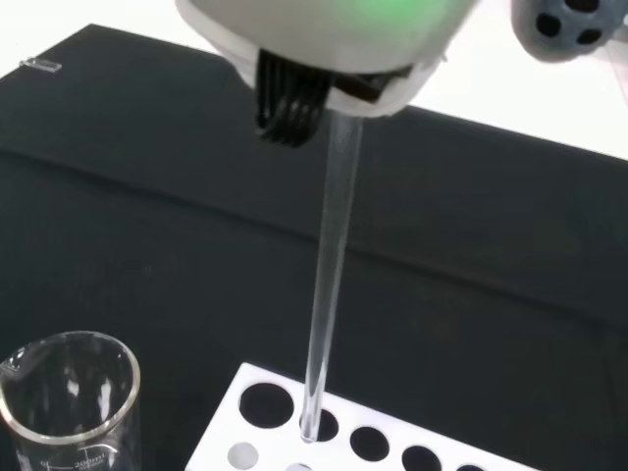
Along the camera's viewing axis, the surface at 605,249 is 642 mm out.
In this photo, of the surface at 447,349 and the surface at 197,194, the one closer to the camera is the surface at 447,349.
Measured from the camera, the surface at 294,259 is 553 mm away.
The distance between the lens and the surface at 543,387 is 482 mm.
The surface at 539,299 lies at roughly 563 mm from the camera.
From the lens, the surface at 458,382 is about 473 mm away.
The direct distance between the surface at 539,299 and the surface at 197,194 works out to 345 mm.
